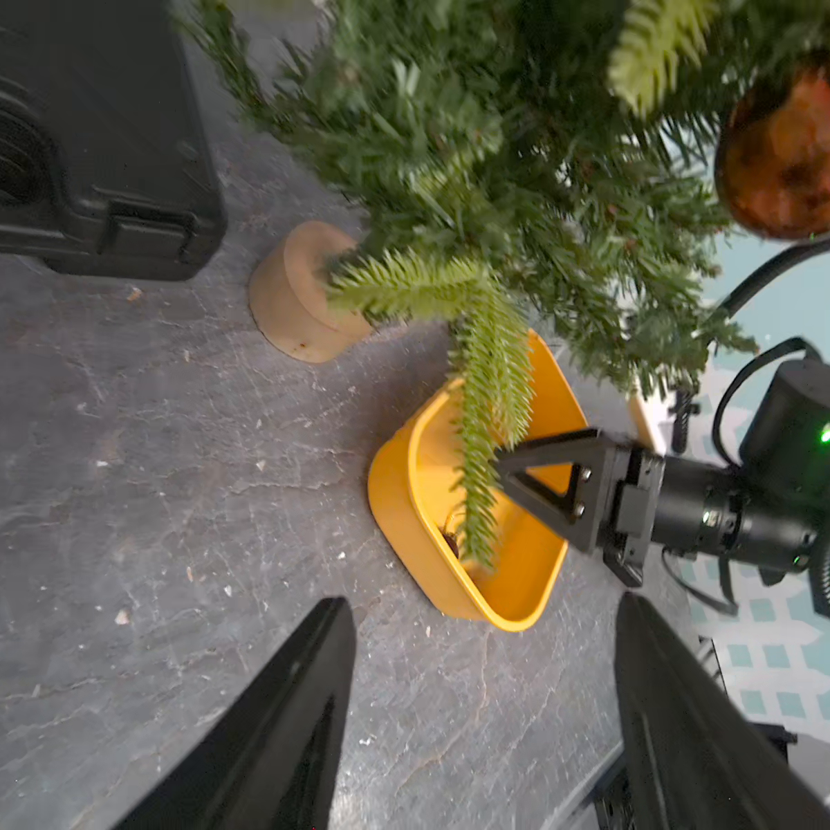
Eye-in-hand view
<question>What's the approach-axis offset to the yellow tub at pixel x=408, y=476 from the fingertips?</question>
<answer>approx. 0.176 m</answer>
<question>Camera view: the yellow tub left or right of the gripper?</question>
<answer>left</answer>
